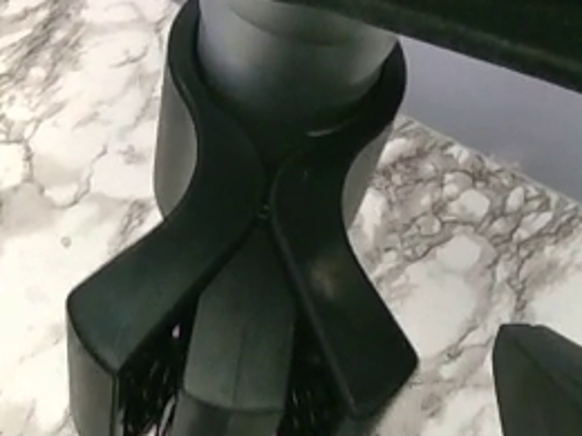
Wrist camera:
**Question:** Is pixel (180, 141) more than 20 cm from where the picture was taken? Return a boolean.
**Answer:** false

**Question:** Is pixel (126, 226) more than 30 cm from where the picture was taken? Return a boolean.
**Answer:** true

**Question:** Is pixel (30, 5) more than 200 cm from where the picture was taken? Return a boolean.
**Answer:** false

